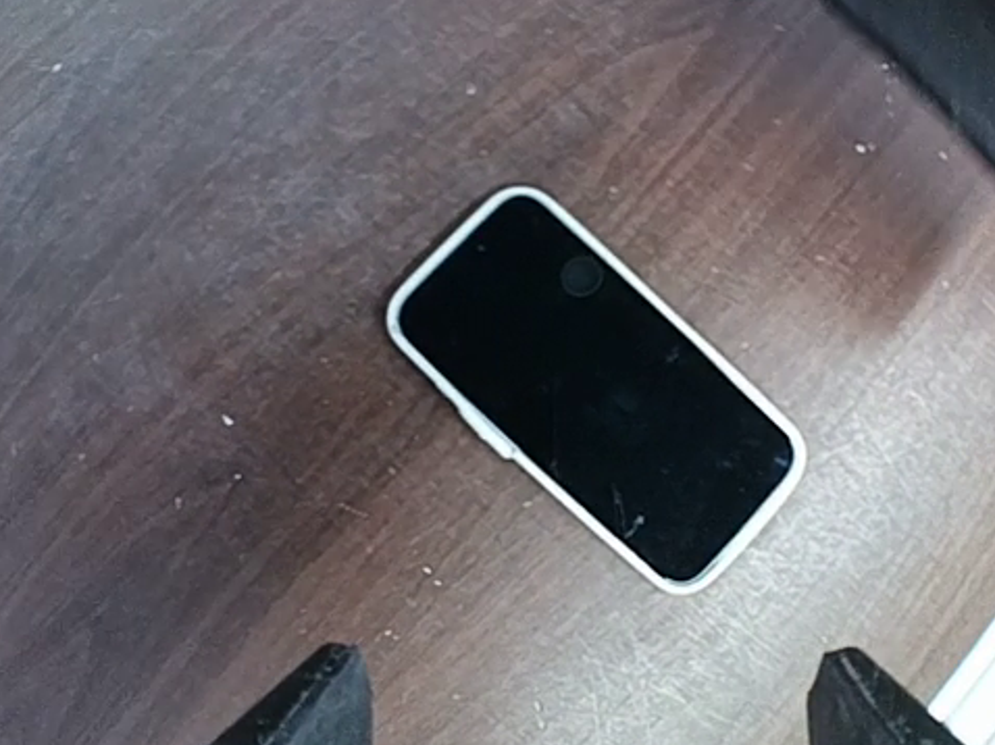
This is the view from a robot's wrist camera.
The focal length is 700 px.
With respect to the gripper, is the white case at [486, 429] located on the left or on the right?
left
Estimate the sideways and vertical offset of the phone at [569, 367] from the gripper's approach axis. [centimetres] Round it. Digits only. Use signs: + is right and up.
[-1, -3]
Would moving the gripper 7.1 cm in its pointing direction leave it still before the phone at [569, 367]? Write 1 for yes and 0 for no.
1
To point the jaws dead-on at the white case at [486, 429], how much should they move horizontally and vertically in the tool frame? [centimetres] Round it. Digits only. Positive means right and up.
[-4, -4]
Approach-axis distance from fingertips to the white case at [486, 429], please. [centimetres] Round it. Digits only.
14
